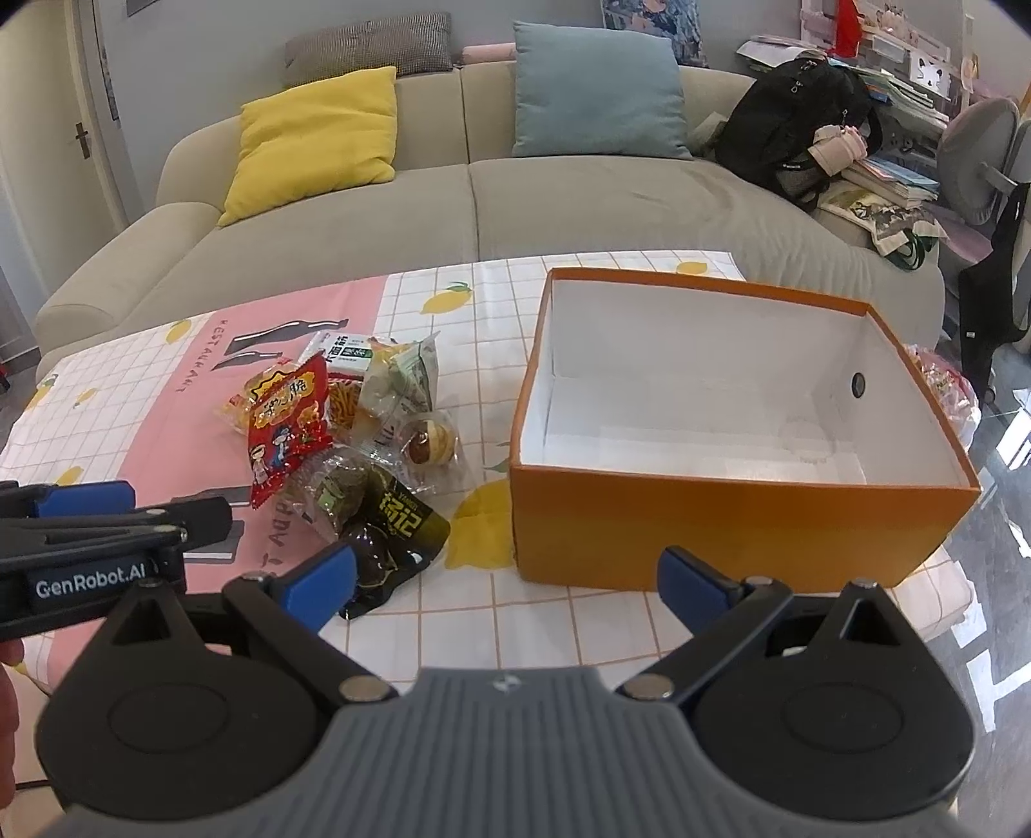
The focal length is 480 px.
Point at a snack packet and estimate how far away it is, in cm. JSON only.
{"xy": [395, 534], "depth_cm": 30.2}
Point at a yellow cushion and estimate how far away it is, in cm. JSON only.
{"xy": [316, 138], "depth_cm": 92.3}
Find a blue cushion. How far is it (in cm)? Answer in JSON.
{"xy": [592, 91], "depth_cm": 95.9}
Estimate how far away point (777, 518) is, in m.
0.224
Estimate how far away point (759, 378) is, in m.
0.408
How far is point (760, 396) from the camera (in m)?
0.413
